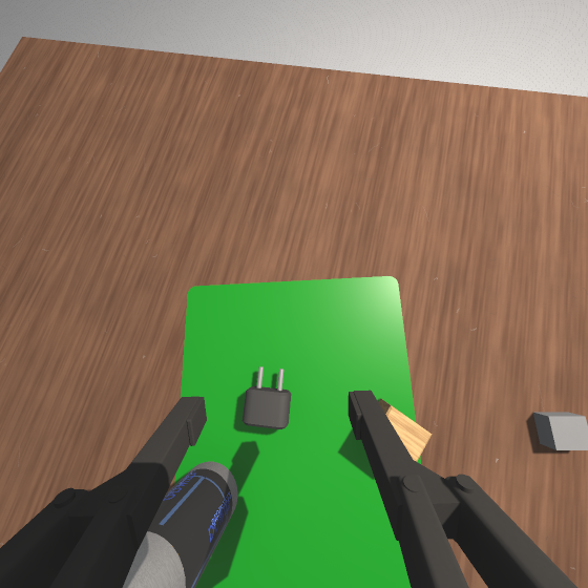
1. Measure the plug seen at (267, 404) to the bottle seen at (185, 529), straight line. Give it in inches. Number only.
4
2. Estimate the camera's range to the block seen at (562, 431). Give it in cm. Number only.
20
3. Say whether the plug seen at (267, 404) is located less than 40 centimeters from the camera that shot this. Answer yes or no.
Yes
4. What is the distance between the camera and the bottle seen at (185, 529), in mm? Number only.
151
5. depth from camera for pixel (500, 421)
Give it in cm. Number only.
22
